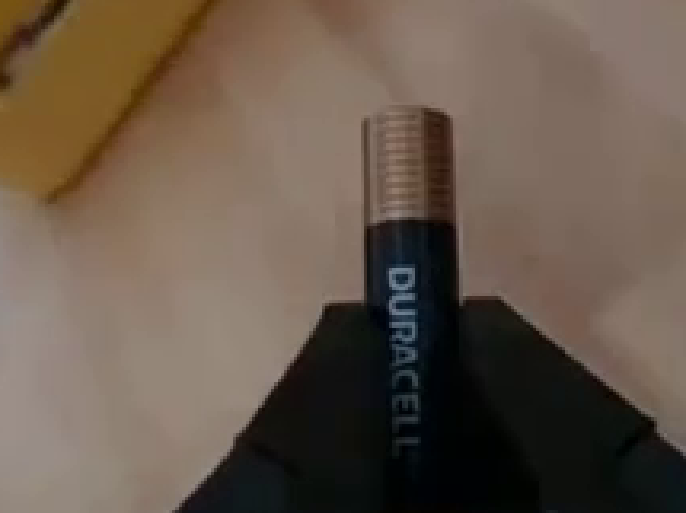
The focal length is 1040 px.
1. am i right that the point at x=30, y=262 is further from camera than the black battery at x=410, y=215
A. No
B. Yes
B.
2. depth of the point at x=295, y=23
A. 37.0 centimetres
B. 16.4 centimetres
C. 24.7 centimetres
A.
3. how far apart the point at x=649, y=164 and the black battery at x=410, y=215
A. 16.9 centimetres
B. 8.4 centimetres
A.
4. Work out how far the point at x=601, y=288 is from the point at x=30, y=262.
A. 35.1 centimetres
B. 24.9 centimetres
B.
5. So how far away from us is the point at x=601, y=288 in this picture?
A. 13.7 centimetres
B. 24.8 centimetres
B.
